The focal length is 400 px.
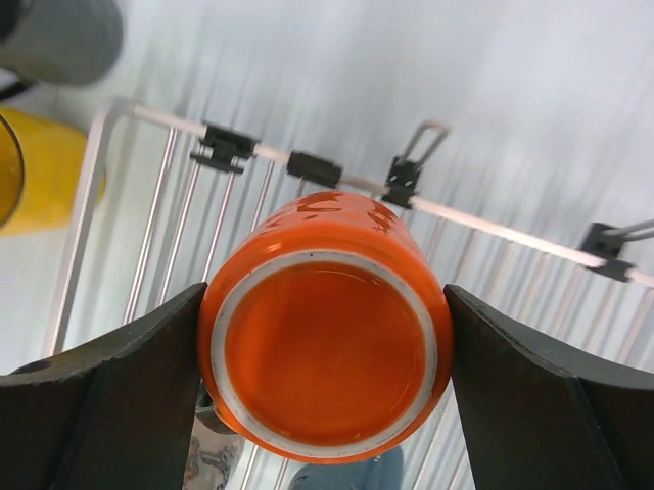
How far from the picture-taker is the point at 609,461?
2.44 inches

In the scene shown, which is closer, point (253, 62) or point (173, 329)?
point (173, 329)

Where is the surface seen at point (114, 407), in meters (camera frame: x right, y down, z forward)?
(-0.042, 0.032, 0.078)

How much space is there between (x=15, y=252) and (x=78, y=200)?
0.16 meters

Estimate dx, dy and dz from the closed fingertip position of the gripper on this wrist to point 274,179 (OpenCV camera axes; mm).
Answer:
(-42, -69, 156)

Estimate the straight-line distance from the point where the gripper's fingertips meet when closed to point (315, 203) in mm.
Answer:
35

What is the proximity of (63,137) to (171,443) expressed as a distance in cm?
25.7

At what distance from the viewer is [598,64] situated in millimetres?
277

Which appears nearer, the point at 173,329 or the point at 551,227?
the point at 173,329

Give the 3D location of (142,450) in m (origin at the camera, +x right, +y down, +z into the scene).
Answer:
(-0.042, 0.046, 0.089)

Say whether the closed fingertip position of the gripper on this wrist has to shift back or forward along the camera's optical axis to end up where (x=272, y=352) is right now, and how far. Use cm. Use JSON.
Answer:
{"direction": "back", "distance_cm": 2.6}

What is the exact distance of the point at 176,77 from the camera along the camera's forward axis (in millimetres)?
301

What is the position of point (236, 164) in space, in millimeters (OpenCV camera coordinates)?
(-56, -49, 235)

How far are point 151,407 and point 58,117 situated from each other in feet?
1.03

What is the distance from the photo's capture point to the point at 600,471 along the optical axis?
2.53 inches

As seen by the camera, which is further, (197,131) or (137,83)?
(137,83)

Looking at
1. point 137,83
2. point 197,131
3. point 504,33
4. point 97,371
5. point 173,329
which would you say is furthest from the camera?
point 137,83

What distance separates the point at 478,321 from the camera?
0.11 m

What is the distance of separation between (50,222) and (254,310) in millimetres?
236

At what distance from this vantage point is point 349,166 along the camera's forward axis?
0.983 feet

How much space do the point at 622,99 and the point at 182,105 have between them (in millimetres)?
320

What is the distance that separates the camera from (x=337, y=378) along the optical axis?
0.12m

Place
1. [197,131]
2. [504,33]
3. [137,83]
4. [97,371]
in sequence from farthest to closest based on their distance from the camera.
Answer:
[137,83]
[504,33]
[197,131]
[97,371]

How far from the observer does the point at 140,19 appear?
0.977 feet

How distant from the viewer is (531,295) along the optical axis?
300 millimetres

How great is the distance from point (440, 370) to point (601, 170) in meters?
0.25

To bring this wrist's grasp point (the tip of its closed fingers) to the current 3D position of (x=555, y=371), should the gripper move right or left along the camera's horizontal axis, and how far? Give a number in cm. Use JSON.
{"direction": "right", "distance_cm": 4.2}
